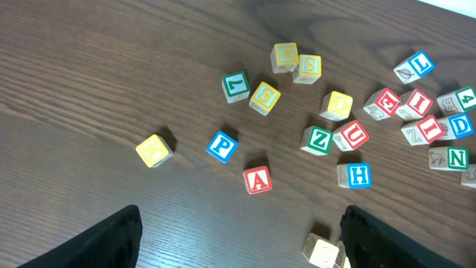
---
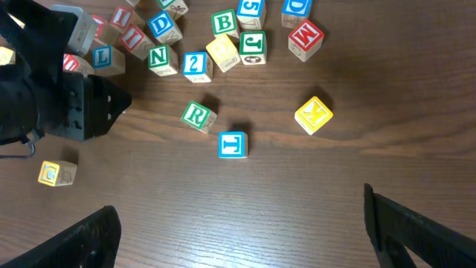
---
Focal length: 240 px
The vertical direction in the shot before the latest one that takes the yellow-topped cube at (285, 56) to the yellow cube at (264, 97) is down.
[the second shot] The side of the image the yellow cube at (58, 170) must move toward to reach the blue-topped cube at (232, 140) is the right.
